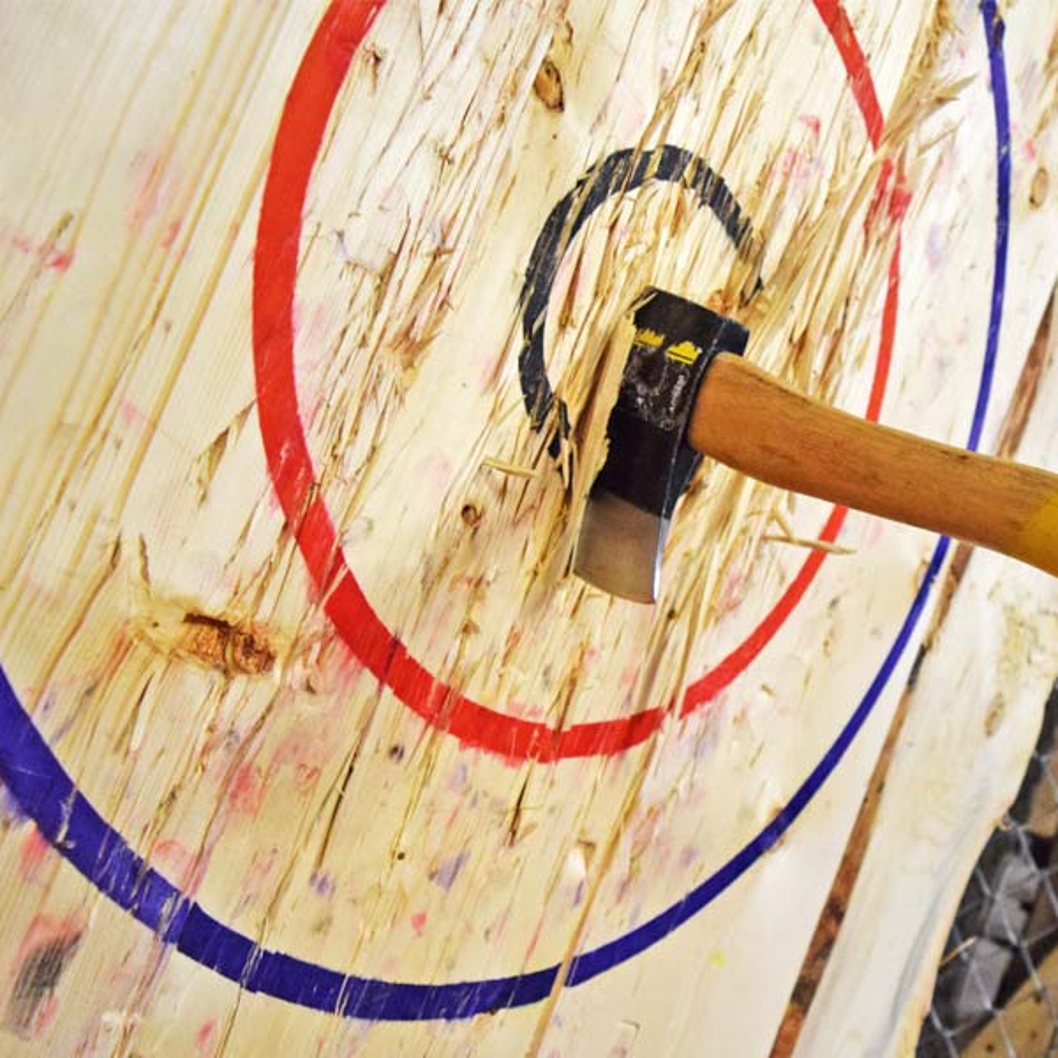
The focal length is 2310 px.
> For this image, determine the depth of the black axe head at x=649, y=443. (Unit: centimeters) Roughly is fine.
112
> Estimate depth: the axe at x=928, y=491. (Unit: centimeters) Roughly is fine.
106
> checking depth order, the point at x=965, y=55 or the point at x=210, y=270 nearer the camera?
point at x=210, y=270
